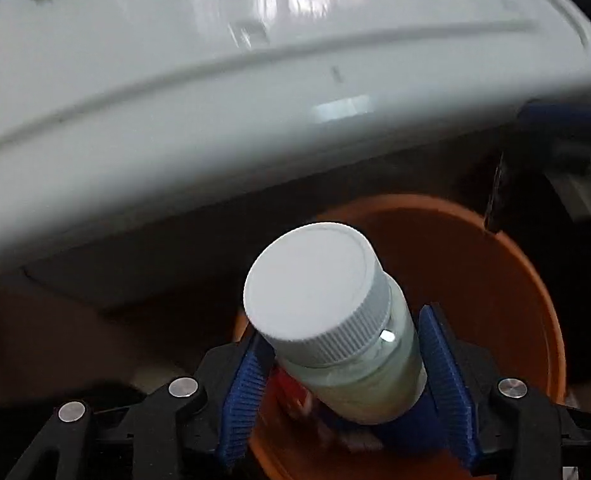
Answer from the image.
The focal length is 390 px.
closer to camera (the surface at 427,347 vs the pale grey table at 221,63) - the surface at 427,347
the open orange bin at 506,291 distance from the pale grey table at 221,63 - 27cm
the open orange bin at 506,291 z-depth - 28cm
